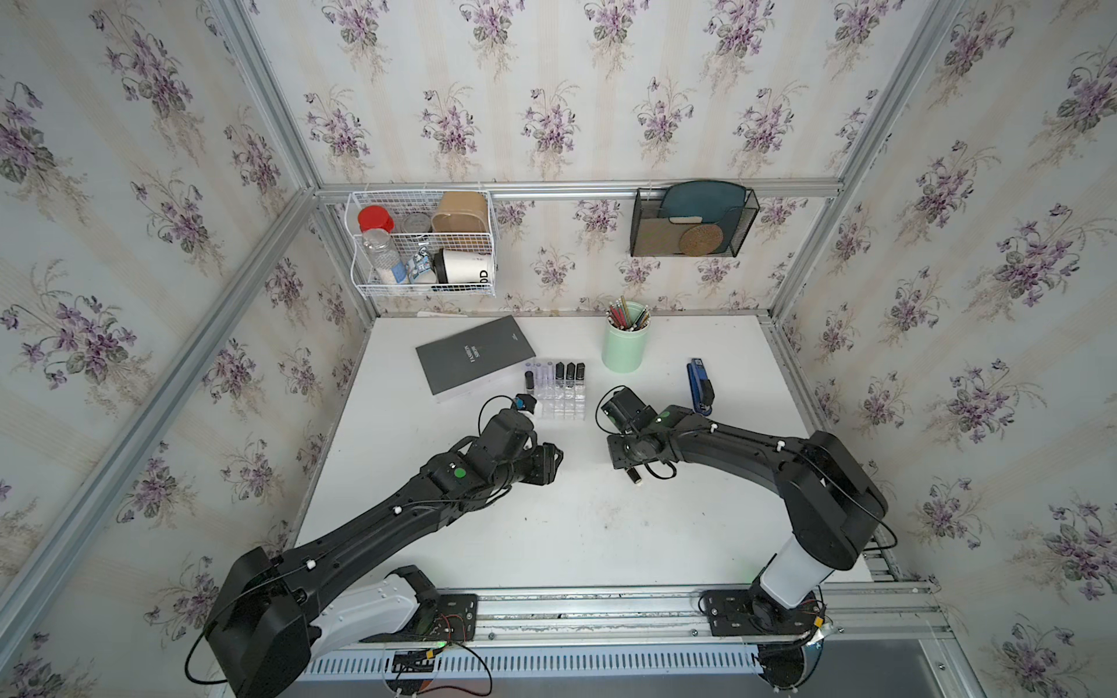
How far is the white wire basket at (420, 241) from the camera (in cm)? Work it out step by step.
Actual span ≈ 22.5 cm
Edge pixels: (419, 190), (421, 292)
Span in pixels = √((421 − 419)² + (292 − 190)²) = 102 px
Focal length ≈ 430 px
Depth = focal length × actual span / span in pixels = 430 × 22.5 / 102 = 94.9 cm
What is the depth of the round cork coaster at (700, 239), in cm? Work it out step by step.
Actual span ≈ 9.6 cm
Edge pixels: (679, 245), (721, 233)
Span in pixels = √((721 − 679)² + (245 − 233)²) = 44 px
Depth = focal length × actual span / span in pixels = 430 × 9.6 / 44 = 93.8 cm
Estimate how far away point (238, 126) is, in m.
0.755
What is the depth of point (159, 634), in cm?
60.9
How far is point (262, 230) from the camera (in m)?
0.825
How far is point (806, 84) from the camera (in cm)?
83.7
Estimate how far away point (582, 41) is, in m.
0.785
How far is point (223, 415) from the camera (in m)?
0.730
